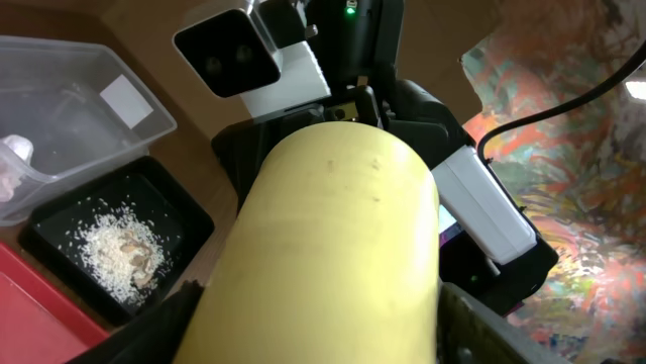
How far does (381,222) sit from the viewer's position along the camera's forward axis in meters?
0.083

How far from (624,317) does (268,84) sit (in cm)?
427.4

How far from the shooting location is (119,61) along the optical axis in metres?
0.574

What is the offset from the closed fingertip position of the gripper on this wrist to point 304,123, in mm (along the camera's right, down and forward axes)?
(-9, -63, 66)

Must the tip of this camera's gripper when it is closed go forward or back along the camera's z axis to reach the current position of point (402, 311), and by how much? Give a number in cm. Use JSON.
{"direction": "back", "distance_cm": 2.3}

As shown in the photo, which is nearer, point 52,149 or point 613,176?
point 52,149

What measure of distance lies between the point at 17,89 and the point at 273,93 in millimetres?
531

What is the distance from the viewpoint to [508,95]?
2.336 m

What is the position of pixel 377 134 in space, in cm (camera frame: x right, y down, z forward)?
(1.8, -1.6, 11.0)

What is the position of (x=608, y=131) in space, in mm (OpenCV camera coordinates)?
(2195, -394, 2497)

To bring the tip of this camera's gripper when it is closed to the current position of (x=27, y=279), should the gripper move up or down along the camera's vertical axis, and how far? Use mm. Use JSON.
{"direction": "down", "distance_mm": 71}

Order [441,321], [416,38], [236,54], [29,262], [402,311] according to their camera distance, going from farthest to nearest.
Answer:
1. [416,38]
2. [29,262]
3. [236,54]
4. [441,321]
5. [402,311]

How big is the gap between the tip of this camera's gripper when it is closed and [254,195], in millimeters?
36

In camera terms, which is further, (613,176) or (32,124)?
(613,176)

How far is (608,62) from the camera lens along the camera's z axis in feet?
7.312

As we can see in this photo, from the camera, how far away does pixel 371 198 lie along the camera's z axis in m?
0.087

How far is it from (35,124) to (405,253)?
60.4cm

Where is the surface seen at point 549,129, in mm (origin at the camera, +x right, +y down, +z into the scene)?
(1766, -415, 2535)

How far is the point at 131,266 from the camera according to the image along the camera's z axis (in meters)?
0.466

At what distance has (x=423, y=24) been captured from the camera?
77.2 centimetres

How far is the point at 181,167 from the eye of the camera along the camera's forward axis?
725 millimetres

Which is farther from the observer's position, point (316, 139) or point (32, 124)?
point (32, 124)

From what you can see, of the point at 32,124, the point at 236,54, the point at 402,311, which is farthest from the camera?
the point at 32,124

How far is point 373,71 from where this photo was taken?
249 mm

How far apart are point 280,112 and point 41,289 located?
36.8cm

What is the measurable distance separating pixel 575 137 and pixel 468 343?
3155 mm

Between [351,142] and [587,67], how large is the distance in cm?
292.2
